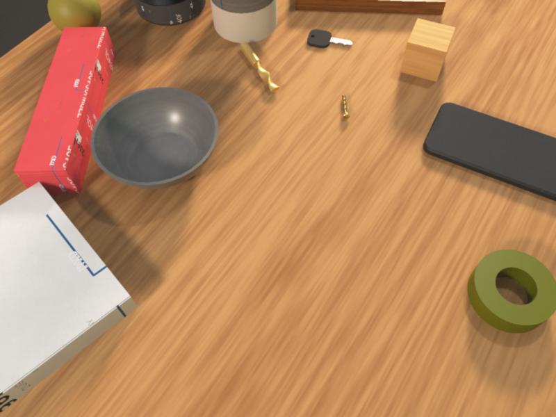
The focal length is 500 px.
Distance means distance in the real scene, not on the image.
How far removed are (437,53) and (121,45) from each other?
353 millimetres

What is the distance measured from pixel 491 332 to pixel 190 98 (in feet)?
1.11

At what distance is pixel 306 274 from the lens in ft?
1.39

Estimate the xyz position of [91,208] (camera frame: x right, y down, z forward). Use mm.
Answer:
(-172, 0, 463)

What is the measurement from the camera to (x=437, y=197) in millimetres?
463

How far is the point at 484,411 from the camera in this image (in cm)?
36.5

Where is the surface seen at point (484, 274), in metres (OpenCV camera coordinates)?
(0.165, 0.053, 0.401)

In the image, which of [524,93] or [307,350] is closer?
[307,350]

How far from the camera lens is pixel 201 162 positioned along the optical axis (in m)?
0.44

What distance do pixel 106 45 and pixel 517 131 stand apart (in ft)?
1.43

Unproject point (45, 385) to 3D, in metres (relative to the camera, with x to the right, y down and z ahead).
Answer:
(-0.176, 0.134, 0.380)

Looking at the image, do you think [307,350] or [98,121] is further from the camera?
[98,121]

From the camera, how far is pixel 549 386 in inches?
14.70

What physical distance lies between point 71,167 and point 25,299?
12.3cm

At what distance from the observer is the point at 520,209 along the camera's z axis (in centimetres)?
45.5

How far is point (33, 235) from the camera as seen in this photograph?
0.42 m

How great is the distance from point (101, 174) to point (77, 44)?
15.0cm

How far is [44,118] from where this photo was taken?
0.47 metres

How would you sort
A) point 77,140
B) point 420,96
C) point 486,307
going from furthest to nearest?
1. point 420,96
2. point 77,140
3. point 486,307

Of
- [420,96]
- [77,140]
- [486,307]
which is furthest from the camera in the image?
[420,96]

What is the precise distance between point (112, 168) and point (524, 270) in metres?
0.36

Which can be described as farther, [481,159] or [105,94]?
[105,94]

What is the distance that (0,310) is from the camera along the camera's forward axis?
1.273 feet
